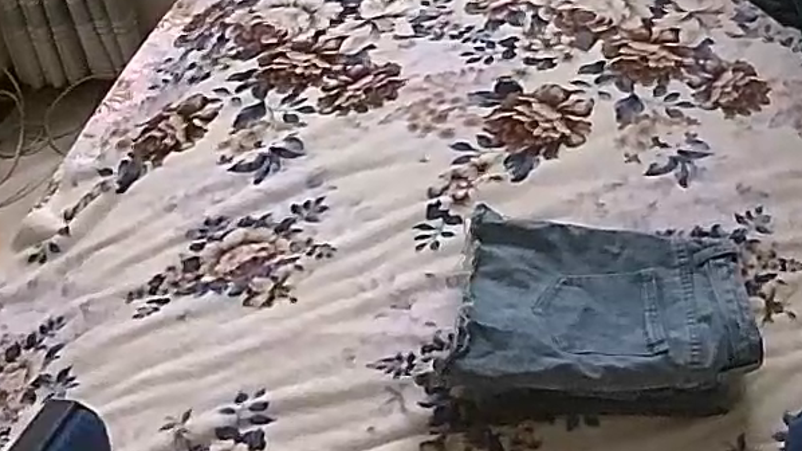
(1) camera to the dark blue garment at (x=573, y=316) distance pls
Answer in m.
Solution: 0.907m.
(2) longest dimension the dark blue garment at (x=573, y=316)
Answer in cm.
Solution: 32.7cm.
